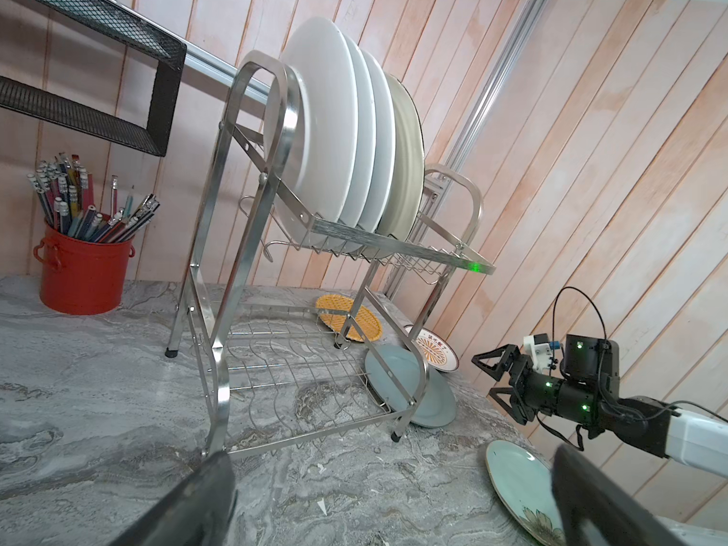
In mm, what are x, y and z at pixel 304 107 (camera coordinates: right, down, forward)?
(-49, -131, 283)

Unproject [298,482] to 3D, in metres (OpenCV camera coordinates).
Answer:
(-0.083, 0.255, 0.422)

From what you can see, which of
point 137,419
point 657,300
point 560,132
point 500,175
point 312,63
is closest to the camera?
point 312,63

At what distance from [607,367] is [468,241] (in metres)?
0.268

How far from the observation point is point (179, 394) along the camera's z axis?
46.6cm

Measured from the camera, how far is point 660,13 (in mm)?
675

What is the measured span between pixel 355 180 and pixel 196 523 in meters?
0.242

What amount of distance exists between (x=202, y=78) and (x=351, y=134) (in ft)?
1.450

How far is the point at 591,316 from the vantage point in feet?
2.361

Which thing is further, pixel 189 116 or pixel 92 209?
pixel 189 116

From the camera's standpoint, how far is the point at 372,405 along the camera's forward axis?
60.4 cm

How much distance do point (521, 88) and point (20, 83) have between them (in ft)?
3.307

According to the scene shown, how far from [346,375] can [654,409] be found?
0.492 m

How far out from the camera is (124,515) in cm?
33.0

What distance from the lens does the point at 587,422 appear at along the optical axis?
1.454ft

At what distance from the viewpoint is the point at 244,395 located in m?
0.507

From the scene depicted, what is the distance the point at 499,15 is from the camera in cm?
82.9

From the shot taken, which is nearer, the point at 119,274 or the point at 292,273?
the point at 119,274

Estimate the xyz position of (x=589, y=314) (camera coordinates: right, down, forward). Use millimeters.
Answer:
(541, 93, 722)

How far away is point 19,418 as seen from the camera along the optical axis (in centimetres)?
36.8

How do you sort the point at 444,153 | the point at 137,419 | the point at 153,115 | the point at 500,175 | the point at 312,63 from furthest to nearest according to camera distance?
1. the point at 444,153
2. the point at 500,175
3. the point at 153,115
4. the point at 137,419
5. the point at 312,63

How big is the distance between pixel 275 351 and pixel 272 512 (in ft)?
0.910

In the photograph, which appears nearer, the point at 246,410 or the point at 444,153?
the point at 246,410
